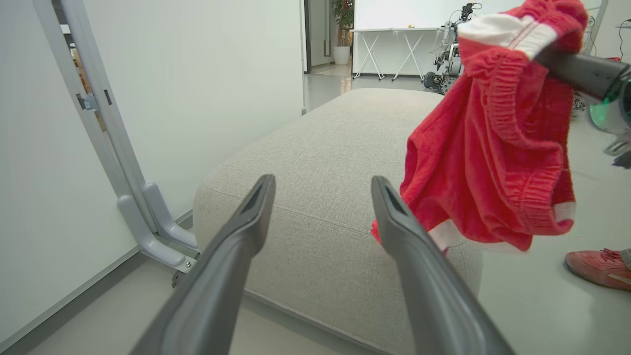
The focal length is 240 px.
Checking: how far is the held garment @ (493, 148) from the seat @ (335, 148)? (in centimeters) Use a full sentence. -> The actual distance between the held garment @ (493, 148) and the seat @ (335, 148) is close to 38.6cm.
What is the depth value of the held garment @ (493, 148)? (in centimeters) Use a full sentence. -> Along the camera's viewing axis, the held garment @ (493, 148) is 15.4cm out.
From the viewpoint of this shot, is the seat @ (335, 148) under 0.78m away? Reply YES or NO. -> YES.
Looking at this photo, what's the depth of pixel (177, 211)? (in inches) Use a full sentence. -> In this image, the depth of pixel (177, 211) is roughly 30.0in.
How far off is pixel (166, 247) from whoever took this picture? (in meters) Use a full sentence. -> From the lens, pixel (166, 247) is about 0.658m away.
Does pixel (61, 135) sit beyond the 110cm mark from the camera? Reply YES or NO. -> NO.
